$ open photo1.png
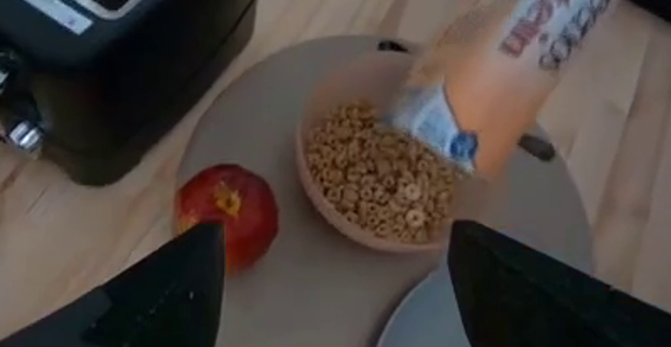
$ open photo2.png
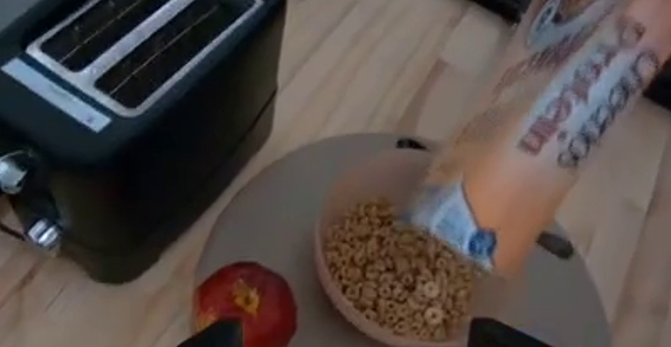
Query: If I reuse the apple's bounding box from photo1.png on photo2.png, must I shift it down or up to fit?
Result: Down.
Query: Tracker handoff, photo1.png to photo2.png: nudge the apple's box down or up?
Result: Down.
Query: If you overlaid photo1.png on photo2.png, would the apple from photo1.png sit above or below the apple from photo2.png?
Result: Above.
